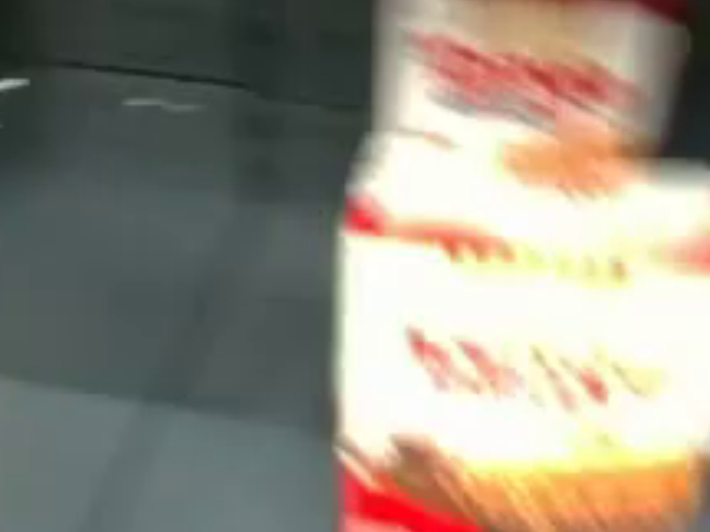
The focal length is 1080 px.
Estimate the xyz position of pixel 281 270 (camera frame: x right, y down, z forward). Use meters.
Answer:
(-0.033, 0.003, 0.482)

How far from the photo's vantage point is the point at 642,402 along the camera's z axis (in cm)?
27.9

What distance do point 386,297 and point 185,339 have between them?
19.3 centimetres

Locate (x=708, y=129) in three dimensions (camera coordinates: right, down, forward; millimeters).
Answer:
(155, -59, 482)

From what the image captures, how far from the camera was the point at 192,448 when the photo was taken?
0.395 meters

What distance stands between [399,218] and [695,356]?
0.081m

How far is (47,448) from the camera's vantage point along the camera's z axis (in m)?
0.392

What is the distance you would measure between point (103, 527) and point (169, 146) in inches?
8.97

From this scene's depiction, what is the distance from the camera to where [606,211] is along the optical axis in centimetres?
27.3

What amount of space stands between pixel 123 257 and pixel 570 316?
270 mm

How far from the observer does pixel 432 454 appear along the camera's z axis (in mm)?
307

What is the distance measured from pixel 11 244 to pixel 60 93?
8.7 cm

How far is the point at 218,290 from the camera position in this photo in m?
0.470

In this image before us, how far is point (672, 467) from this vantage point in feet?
0.964

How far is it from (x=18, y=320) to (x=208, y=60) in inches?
5.93

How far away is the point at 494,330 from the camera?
27.0cm

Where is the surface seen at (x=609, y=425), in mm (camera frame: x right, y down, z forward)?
(68, 43, 287)

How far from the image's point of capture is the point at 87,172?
53.5cm
